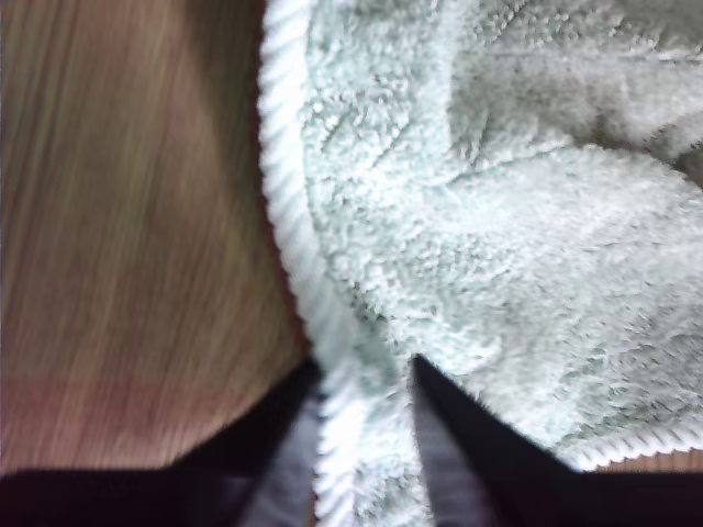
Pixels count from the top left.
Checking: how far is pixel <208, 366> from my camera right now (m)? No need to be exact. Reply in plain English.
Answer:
In this image, the depth of pixel <208, 366> is roughly 0.12 m.
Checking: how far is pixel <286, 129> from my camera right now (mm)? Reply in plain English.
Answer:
The camera is separated from pixel <286, 129> by 120 mm.
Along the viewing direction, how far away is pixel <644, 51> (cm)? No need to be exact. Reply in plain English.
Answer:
From the lens, pixel <644, 51> is about 16 cm away.
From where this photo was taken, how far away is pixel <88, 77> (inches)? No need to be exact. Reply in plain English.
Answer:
Pixel <88, 77> has a depth from the camera of 4 in.
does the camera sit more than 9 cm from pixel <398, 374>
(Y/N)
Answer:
Y.
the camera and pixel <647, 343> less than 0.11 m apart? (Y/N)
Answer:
N.
